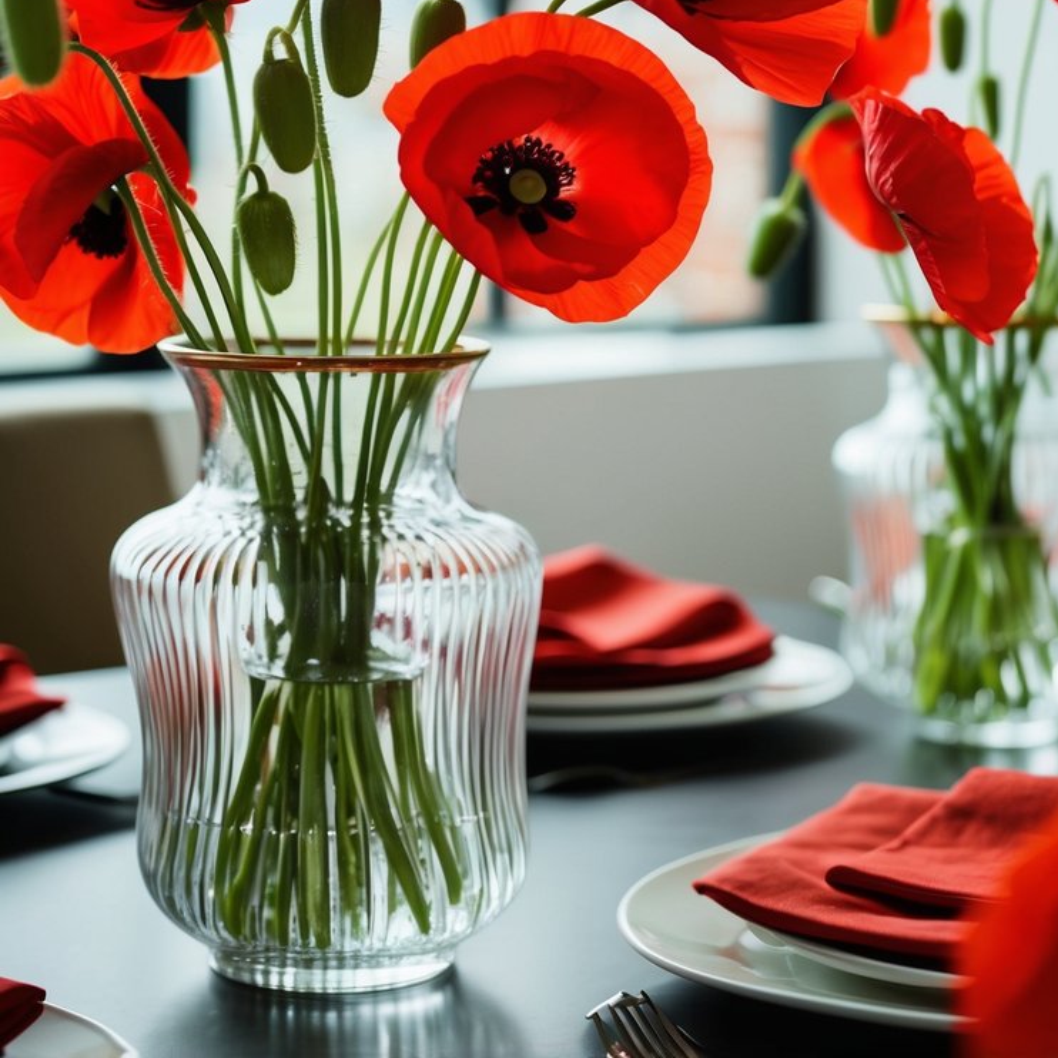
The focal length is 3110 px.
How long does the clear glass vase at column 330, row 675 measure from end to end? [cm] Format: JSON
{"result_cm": 18.9}
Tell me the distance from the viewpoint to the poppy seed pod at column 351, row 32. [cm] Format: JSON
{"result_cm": 89.2}
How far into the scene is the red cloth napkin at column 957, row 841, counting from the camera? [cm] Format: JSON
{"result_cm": 101.3}
